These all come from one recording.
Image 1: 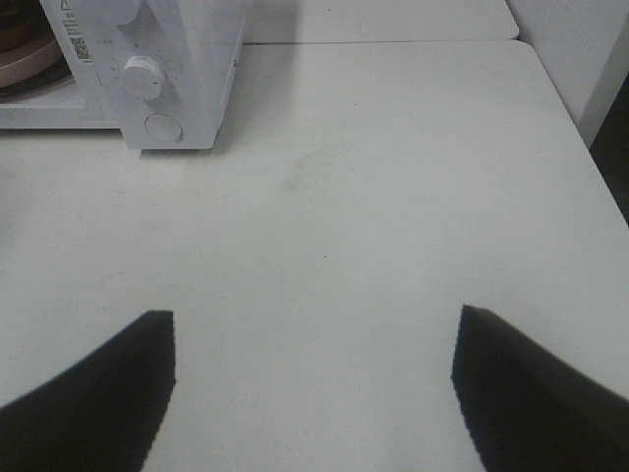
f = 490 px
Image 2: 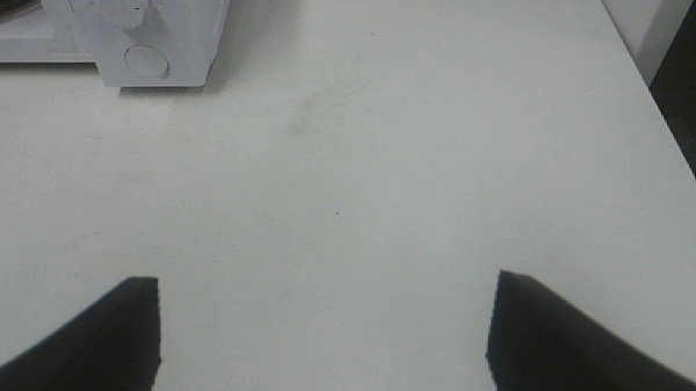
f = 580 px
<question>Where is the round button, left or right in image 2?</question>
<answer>left</answer>
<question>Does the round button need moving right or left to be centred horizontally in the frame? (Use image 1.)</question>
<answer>right</answer>
